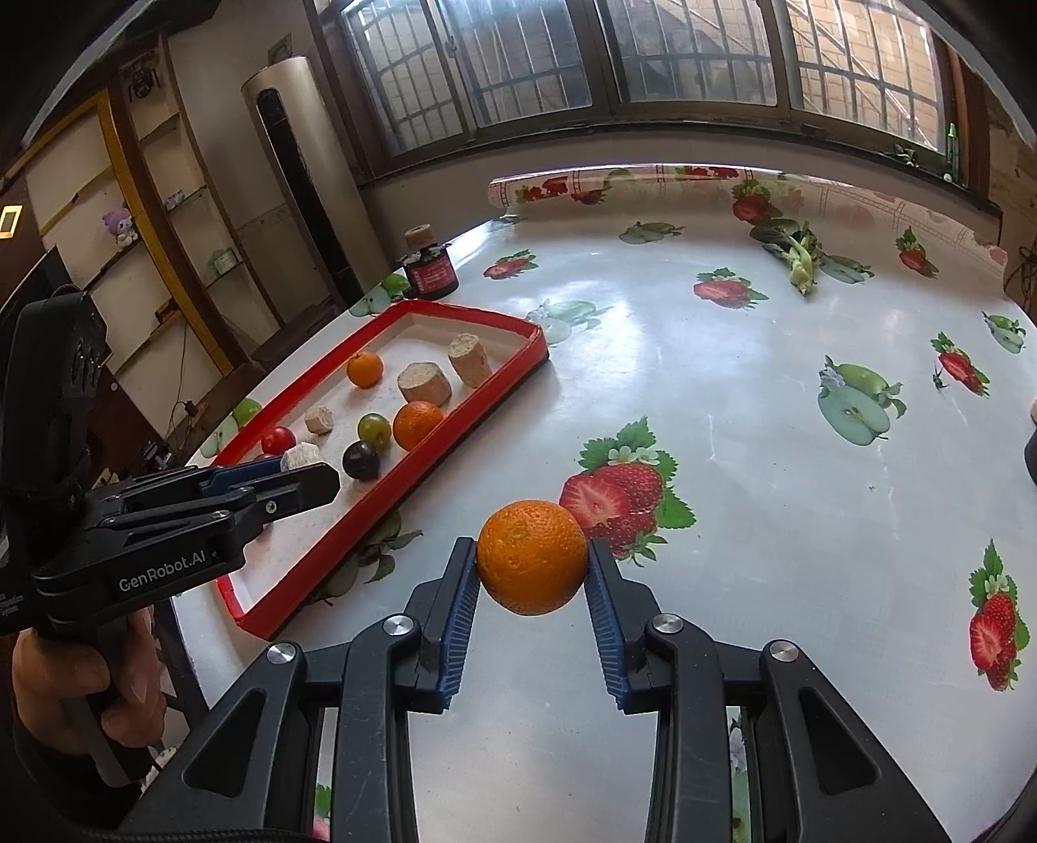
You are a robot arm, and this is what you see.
Give me the depth of the dark jar at x=430, y=270.
1. 139 millimetres 2. 79 millimetres 3. 429 millimetres 4. 245 millimetres
3
70 millimetres of clearance, enough for the orange at x=531, y=551?
1. No 2. Yes
2
Estimate, in the real 3D scene, the distance from the dark jar at x=430, y=270 to the orange at x=531, y=551.
1. 280 millimetres 2. 628 millimetres 3. 942 millimetres 4. 419 millimetres
4
Quick one: depth of the orange at x=531, y=551?
1. 103 millimetres 2. 815 millimetres 3. 409 millimetres 4. 205 millimetres
1
Looking at this photo, what's the depth of the red tray at x=267, y=572?
1. 228 millimetres 2. 158 millimetres
1
